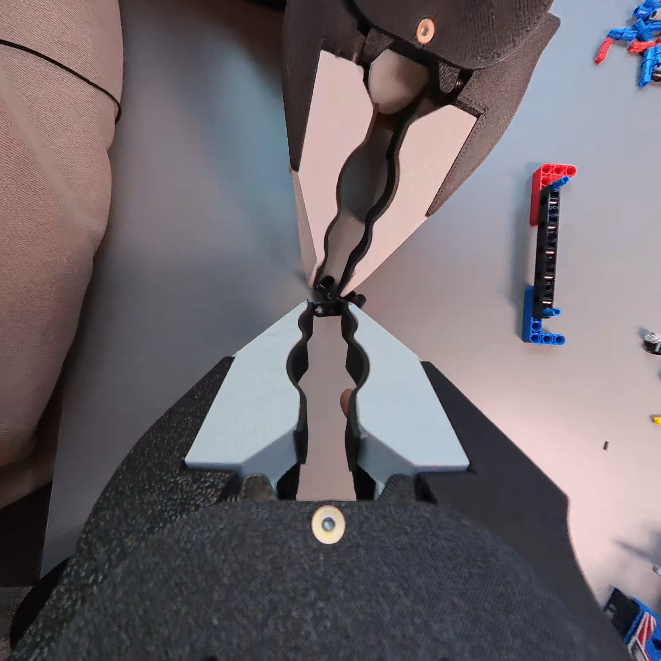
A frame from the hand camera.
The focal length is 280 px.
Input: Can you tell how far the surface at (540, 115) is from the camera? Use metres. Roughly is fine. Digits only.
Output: 0.19
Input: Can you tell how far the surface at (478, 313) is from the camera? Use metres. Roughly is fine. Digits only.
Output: 0.19
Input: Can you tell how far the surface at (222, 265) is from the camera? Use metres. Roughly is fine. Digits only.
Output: 0.19
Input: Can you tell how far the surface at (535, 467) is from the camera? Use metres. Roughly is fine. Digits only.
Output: 0.06
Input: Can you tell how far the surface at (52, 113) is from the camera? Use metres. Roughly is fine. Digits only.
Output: 0.15
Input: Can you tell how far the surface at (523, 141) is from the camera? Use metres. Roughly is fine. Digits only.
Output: 0.19
